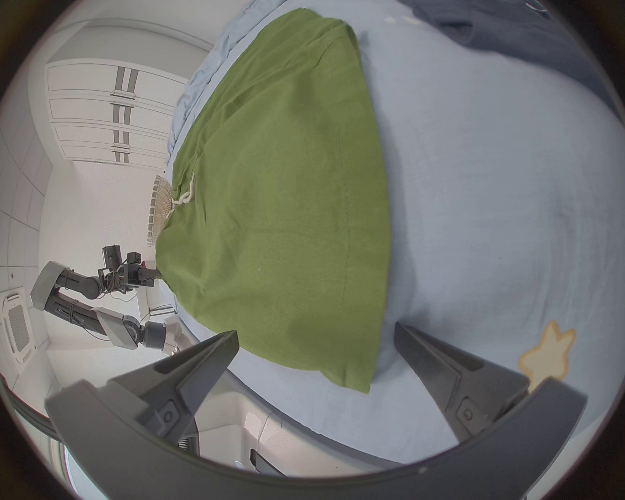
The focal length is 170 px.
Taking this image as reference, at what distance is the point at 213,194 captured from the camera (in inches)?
7.56

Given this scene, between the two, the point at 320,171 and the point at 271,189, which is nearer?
the point at 320,171

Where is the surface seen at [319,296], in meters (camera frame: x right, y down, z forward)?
(0.005, 0.027, 0.099)

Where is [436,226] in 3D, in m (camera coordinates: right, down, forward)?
(0.054, -0.010, 0.062)

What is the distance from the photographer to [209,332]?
0.762 ft

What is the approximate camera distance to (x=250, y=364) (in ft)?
0.52

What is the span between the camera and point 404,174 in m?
0.07

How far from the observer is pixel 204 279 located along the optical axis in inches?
7.30

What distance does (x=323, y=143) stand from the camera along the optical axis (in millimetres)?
92

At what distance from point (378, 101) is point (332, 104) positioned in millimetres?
30

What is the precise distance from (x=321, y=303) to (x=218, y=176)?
0.19 meters

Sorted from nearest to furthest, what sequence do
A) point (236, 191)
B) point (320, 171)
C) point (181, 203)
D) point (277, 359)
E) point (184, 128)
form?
point (320, 171)
point (277, 359)
point (236, 191)
point (181, 203)
point (184, 128)

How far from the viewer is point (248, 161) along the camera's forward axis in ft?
0.43

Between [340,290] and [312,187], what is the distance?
0.205 ft

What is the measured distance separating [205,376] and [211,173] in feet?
0.74

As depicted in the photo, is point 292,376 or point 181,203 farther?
point 181,203

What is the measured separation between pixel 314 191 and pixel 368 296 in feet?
0.22

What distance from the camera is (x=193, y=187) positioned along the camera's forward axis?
222mm

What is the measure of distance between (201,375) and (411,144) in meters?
0.14

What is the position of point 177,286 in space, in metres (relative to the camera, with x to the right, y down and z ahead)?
(-0.236, 0.063, 0.245)

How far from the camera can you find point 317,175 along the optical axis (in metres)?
0.10

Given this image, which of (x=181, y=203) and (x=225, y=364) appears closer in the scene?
(x=225, y=364)

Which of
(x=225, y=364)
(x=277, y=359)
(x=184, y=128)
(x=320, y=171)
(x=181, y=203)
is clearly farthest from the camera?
(x=184, y=128)
